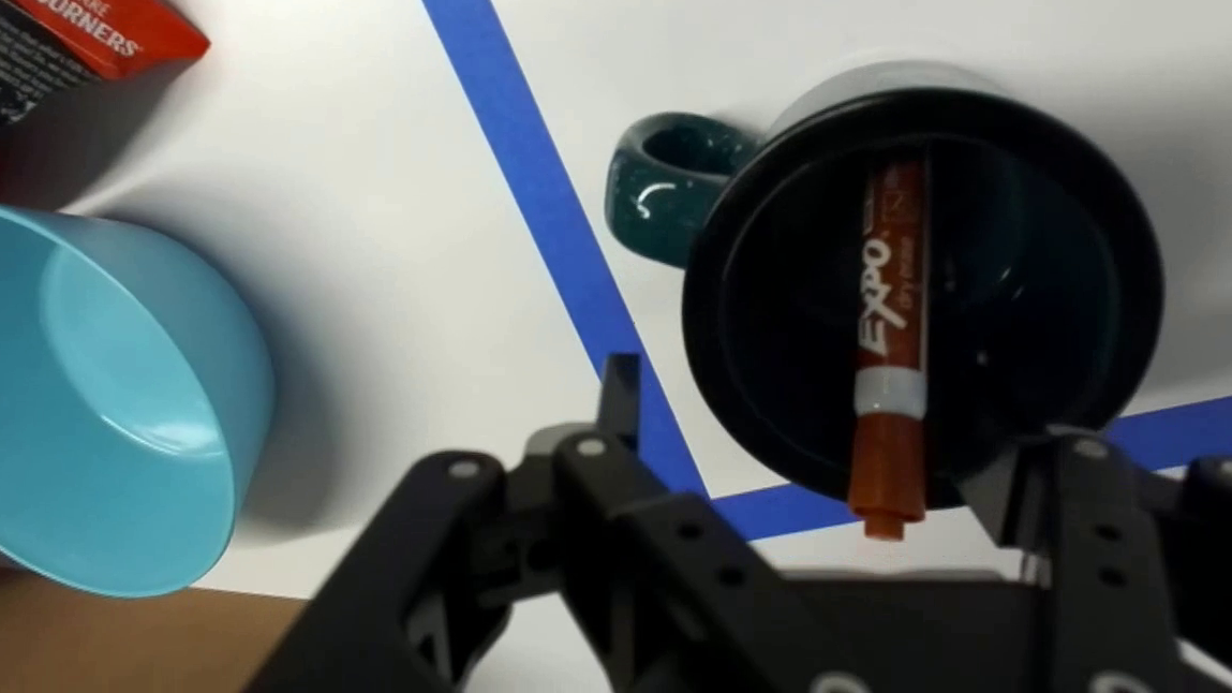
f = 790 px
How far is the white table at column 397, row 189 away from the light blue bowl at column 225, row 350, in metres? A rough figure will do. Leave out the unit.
0.09
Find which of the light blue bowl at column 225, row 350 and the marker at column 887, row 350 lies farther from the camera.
light blue bowl
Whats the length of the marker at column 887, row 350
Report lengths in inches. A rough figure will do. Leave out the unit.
4
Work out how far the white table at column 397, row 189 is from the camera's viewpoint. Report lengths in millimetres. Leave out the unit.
299
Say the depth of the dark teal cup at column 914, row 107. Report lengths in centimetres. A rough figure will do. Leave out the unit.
16
